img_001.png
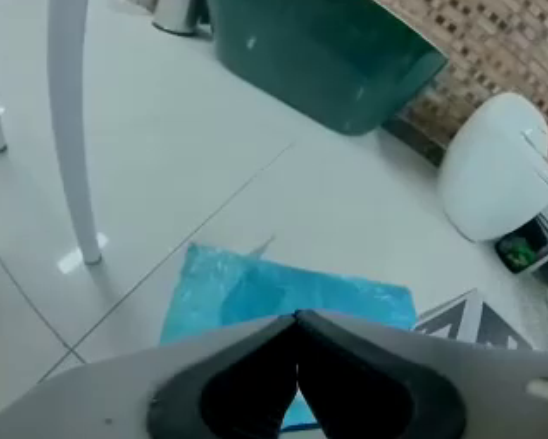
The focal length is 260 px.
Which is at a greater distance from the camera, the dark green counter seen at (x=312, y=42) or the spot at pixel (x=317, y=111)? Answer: The spot at pixel (x=317, y=111).
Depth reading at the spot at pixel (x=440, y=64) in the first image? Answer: Around 733 millimeters.
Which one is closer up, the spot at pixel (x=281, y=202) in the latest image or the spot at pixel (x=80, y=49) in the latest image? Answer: The spot at pixel (x=80, y=49) in the latest image.
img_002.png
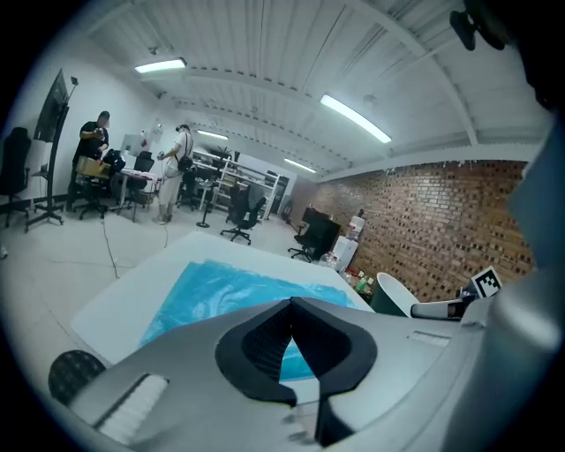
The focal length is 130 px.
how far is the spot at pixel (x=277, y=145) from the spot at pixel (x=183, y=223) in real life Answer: Around 3633 millimeters.
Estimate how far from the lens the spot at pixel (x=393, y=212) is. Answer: Around 1808 millimeters.
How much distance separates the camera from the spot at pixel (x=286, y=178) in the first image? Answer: Around 737 millimeters.
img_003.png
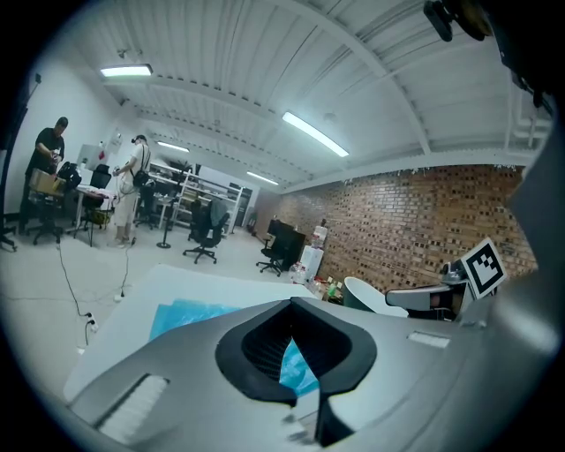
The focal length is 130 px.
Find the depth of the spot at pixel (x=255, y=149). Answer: Around 3229 millimeters.
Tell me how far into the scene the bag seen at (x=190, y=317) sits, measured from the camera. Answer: Around 289 millimeters.
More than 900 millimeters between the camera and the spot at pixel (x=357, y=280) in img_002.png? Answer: Yes.
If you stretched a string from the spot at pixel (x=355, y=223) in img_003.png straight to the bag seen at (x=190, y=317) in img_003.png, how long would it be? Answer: Around 2410 millimeters.
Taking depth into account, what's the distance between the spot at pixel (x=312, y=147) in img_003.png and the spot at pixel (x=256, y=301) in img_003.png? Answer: Around 2883 millimeters.
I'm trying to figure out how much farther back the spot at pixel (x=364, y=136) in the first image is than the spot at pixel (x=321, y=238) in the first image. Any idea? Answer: Around 515 millimeters.
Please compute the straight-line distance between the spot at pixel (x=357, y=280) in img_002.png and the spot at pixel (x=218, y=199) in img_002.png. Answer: Around 4880 millimeters.
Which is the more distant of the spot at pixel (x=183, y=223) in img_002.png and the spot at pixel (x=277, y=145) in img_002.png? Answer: The spot at pixel (x=277, y=145) in img_002.png.
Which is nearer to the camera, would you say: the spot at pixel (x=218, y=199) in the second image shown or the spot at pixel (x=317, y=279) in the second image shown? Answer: The spot at pixel (x=317, y=279) in the second image shown.
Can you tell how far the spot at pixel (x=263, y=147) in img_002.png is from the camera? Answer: Around 4303 millimeters.
